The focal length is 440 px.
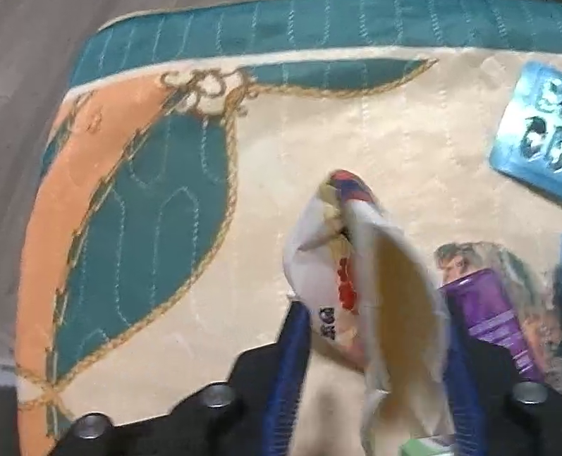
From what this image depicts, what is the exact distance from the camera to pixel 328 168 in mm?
192

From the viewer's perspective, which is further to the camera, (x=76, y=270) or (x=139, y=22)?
(x=139, y=22)

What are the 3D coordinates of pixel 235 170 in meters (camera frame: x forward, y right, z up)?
(0.198, -0.021, 0.026)

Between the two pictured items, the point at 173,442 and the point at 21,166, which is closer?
the point at 173,442

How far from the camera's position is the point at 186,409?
0.257ft

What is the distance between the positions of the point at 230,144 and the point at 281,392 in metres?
0.139

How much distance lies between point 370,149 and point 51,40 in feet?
2.182

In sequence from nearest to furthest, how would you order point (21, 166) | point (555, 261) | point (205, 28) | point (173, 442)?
point (173, 442) < point (555, 261) < point (205, 28) < point (21, 166)

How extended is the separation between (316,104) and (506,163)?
93mm

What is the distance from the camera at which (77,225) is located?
20.1cm

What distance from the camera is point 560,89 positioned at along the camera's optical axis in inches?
6.90

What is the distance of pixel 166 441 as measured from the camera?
0.070 meters

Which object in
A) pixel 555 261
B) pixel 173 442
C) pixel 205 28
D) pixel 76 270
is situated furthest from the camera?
pixel 205 28

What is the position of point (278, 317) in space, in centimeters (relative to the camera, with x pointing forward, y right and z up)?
(17.6, -0.2, -3.6)

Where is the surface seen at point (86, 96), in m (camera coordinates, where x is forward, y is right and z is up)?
(0.224, -0.115, 0.071)

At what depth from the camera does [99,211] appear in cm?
20.1

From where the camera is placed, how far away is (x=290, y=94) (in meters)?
0.202

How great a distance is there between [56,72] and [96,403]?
57.6 centimetres

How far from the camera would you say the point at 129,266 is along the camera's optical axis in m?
0.192

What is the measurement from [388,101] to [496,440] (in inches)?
6.47

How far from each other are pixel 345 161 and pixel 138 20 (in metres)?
0.161

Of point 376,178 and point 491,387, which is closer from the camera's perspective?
point 491,387

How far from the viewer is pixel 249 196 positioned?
194 millimetres
